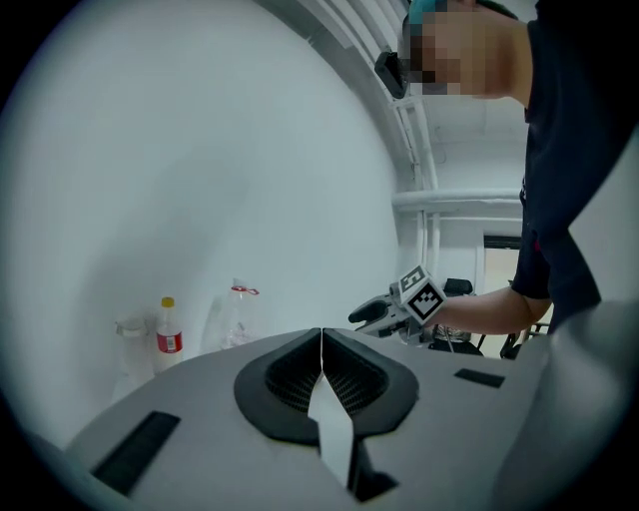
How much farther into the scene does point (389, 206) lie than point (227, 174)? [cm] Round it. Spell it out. one hundred twenty-two centimetres
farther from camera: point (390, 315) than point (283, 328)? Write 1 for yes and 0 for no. 0
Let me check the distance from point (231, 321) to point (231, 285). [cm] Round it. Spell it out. eleven centimetres
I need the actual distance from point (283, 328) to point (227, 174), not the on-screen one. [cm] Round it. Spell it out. sixty centimetres
